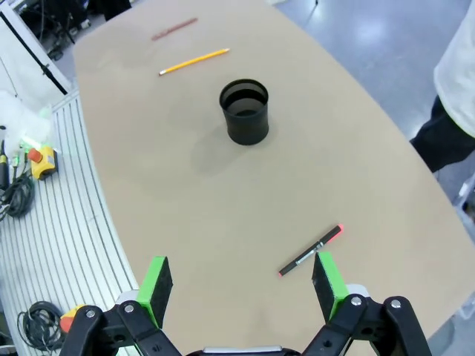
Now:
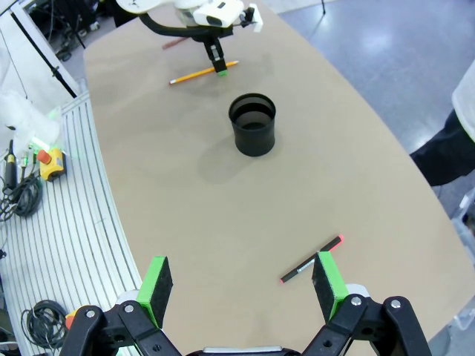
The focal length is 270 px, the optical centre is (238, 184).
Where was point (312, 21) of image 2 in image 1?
[305, 11]
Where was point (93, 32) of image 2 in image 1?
[84, 30]
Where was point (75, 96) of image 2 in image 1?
[66, 93]
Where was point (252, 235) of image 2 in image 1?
[248, 227]
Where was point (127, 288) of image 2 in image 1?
[121, 286]
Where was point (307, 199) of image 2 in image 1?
[304, 188]
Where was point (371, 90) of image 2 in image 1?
[366, 79]
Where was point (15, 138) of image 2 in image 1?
[6, 138]
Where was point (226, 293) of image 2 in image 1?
[223, 288]
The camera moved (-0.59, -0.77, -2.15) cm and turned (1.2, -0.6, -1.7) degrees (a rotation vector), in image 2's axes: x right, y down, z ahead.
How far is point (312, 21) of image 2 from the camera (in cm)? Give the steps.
In image 1: (305, 11)
Lens distortion: too large to triangulate
Depth ≈ 204.6 cm
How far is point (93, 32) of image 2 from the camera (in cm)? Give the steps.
In image 1: (84, 30)
Lens distortion: too large to triangulate
Depth ≈ 239.6 cm
